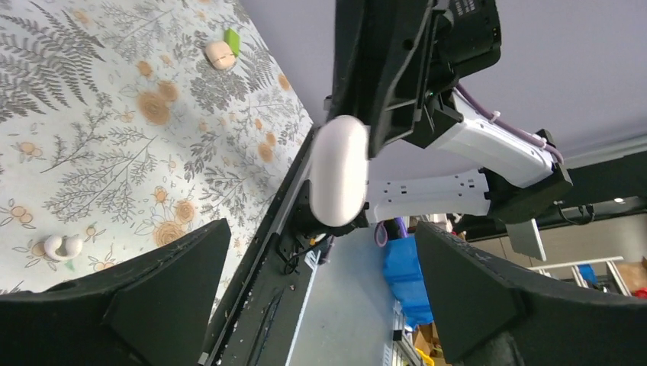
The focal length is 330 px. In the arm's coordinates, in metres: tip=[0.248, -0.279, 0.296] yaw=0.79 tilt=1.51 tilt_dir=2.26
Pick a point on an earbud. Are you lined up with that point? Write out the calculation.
Earbud: at (55, 240)
Where the gripper would land if lowered vertically: (43, 306)
Offset right in the image ~ -0.015 m, ignoring height (the point only appears right of the landing spot because of the viewpoint)
Offset up in the image ~ 0.052 m
Image right, in the arm's axes = (cos(yaw), sin(yaw)) = (cos(0.79), sin(0.79)) = (0.704, 0.710)
Image up, in the arm's axes = (-sin(yaw), cos(yaw)) = (-0.710, 0.704)
Move = offset right * image right + offset up * image up = -0.015 * (0.704, 0.710) + 0.052 * (-0.710, 0.704) = (-0.047, 0.026) m
Target = tip + move = (0.248, -0.279) + (-0.047, 0.026) = (0.201, -0.253) m
Distance to move = sqrt((-0.047)**2 + 0.026**2) = 0.054 m
Lined up (within 0.02 m)? 0.054 >= 0.02, so no
